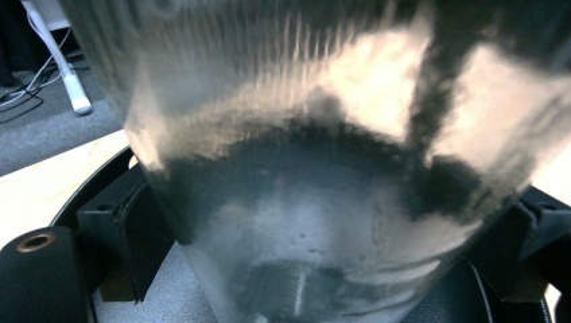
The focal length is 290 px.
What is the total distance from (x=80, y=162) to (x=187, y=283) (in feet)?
0.518

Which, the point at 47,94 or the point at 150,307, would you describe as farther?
the point at 47,94

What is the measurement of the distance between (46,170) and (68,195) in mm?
41

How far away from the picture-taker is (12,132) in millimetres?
1245

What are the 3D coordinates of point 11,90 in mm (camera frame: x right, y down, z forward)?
(-1383, -358, 1465)

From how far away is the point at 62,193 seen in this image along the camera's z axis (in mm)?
228

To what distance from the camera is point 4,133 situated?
1239 millimetres

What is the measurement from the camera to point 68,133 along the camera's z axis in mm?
1255

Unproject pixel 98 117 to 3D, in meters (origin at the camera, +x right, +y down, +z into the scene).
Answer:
(-0.864, -0.204, 1.343)

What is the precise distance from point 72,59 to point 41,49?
0.521 feet

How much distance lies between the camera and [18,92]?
1461 millimetres

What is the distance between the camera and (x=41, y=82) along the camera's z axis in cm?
152.2

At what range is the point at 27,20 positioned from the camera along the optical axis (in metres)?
1.421

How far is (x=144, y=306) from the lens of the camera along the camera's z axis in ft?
0.551

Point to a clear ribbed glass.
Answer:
[323, 155]

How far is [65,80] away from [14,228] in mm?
1636
